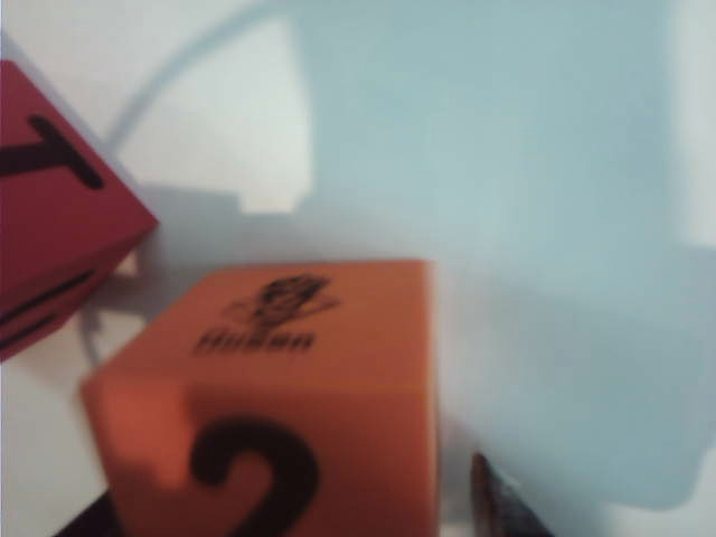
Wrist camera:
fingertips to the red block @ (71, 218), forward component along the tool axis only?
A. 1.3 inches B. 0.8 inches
A
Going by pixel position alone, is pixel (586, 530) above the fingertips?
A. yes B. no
B
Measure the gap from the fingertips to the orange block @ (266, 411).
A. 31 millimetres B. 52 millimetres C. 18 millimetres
A
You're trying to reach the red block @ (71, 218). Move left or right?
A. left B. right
A
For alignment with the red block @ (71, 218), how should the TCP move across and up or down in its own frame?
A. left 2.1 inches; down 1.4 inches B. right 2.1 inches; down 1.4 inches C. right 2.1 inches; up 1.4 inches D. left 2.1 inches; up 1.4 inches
D
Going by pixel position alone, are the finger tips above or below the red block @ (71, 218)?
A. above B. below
B
